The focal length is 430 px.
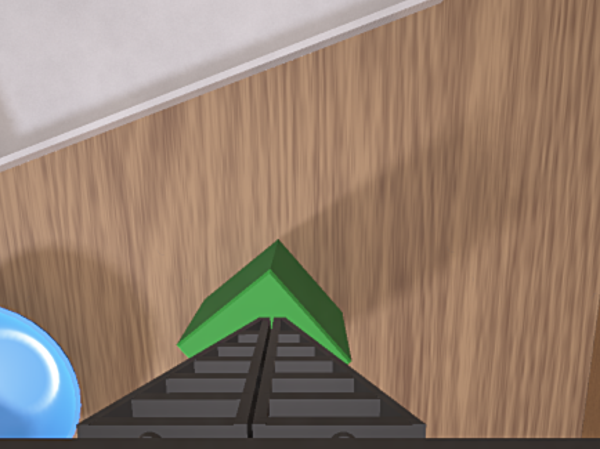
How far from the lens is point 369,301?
25.9 centimetres

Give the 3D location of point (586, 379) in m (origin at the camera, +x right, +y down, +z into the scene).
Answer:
(0.176, 0.095, 0.267)

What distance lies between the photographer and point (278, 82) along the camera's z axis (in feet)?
0.764

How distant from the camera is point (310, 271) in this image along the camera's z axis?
255mm

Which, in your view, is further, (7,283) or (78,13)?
(7,283)

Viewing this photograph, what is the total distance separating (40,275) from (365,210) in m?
0.200

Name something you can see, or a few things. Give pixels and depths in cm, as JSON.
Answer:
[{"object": "bowl", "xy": [2, 376], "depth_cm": 26.9}, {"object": "cube", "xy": [268, 297], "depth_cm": 19.6}]

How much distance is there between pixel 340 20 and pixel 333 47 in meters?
0.014

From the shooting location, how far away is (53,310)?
26.3cm

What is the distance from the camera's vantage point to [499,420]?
0.899 feet

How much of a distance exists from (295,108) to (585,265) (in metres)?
0.190

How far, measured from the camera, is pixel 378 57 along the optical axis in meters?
0.229

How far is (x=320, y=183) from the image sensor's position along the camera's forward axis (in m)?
0.244

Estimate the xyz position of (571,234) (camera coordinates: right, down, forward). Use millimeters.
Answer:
(155, 5, 248)

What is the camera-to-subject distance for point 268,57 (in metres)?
0.210

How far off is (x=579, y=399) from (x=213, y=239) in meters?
0.246

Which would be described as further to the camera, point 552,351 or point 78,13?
point 552,351
